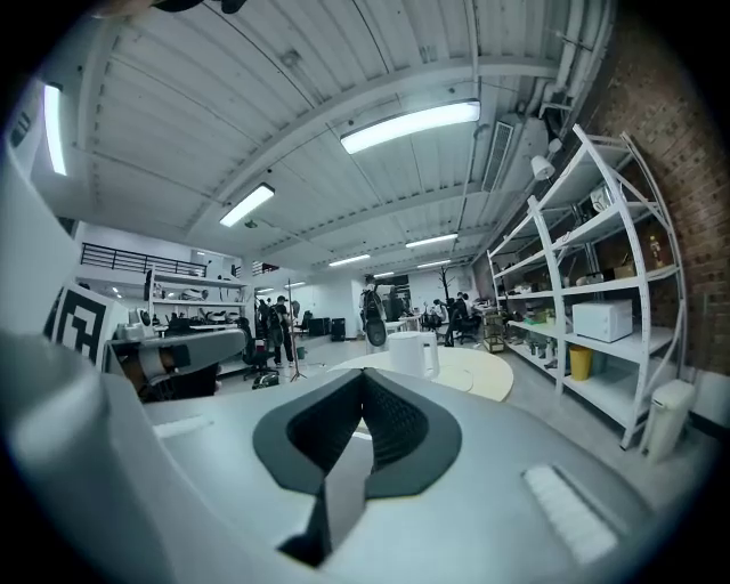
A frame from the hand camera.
Give the pixel coordinates of any table.

[485, 373]

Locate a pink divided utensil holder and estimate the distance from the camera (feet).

I can't find the pink divided utensil holder in this picture.

How far away does the spot at [372, 161] sit from the point where this was shot? Reply in plain English.

That's 6.2 ft.

